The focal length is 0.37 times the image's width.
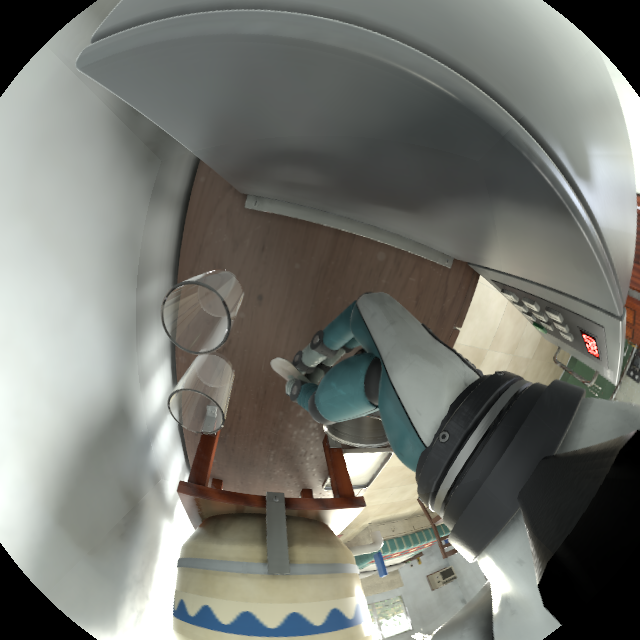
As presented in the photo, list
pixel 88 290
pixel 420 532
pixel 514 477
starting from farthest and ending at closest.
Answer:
1. pixel 420 532
2. pixel 88 290
3. pixel 514 477

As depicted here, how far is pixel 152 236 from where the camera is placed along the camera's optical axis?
0.589 feet

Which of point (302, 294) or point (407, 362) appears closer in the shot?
point (407, 362)

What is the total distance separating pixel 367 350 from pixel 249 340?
0.21 metres

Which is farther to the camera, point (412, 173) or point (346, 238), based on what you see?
point (346, 238)

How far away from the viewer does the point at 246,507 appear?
20.6cm

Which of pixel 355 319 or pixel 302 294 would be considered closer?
pixel 355 319

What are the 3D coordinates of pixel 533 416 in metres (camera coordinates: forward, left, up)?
(0.037, -0.052, -0.023)

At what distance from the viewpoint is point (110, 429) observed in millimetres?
136

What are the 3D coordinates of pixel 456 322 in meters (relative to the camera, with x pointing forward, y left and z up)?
(0.330, -0.216, -0.004)

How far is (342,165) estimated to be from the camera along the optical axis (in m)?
0.09

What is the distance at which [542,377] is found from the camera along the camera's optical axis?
5.875 feet

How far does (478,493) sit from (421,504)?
331.4 cm

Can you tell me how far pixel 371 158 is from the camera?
0.231 feet

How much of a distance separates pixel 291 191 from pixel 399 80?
163 mm

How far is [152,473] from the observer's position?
8.40 inches

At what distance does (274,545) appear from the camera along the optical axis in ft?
0.52

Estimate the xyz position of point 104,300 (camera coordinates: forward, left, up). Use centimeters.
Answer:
(12.6, 16.6, 1.5)

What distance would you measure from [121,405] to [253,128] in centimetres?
24.6

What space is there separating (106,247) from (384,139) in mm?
185

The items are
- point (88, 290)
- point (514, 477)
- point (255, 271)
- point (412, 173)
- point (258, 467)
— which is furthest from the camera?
point (258, 467)

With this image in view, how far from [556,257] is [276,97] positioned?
0.460ft

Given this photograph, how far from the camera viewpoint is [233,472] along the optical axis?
1.270 ft
